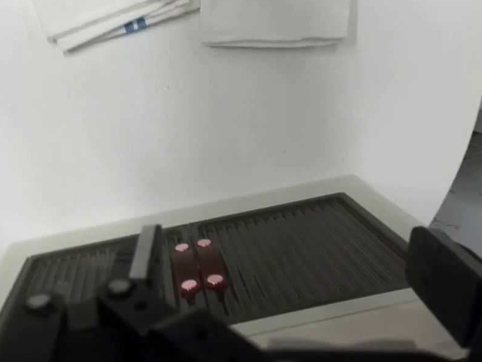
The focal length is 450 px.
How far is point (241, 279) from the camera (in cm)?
41.0
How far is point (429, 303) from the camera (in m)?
0.148
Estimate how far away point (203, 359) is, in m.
0.085
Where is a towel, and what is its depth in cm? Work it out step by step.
Position in the image: (267, 9)
Edges: (201, 9), (349, 9)
Size in pixels = 349 - 201 = 148 px
Actual size ≈ 16.3 cm
Depth = focal length · actual size / size in pixels = 450 · 16.3 / 148 = 49.6 cm
